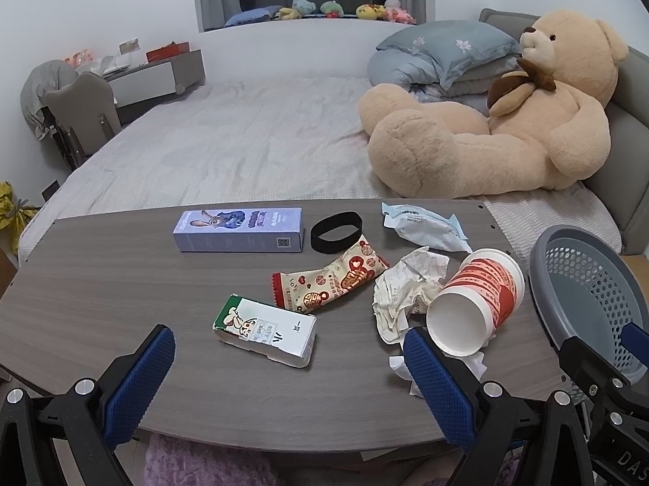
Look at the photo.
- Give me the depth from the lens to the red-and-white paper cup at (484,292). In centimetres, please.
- around 16.5cm
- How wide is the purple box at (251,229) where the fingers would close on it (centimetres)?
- around 5.1cm
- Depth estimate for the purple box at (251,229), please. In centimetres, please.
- around 31.1cm
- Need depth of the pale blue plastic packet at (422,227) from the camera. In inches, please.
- around 11.7in
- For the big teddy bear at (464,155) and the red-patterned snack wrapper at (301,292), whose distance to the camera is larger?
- the big teddy bear
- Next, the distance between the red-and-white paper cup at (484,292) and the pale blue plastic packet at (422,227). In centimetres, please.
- around 14.2cm
